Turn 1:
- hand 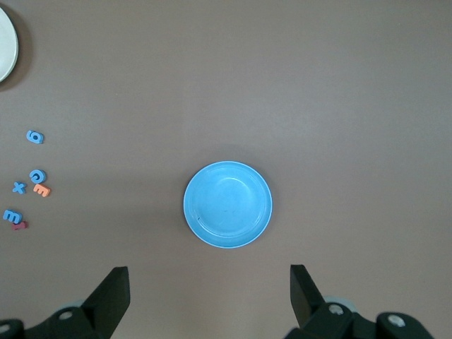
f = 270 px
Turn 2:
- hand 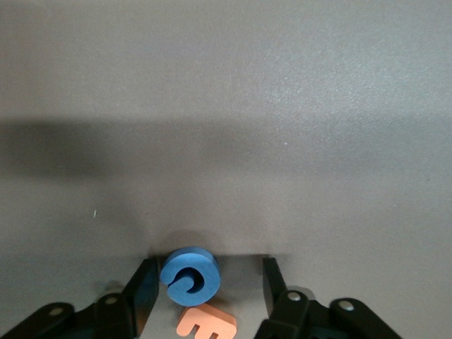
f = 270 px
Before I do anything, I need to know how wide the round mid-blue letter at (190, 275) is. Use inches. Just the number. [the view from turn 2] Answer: 1.2
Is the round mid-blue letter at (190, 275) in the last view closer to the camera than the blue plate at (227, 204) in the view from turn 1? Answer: yes
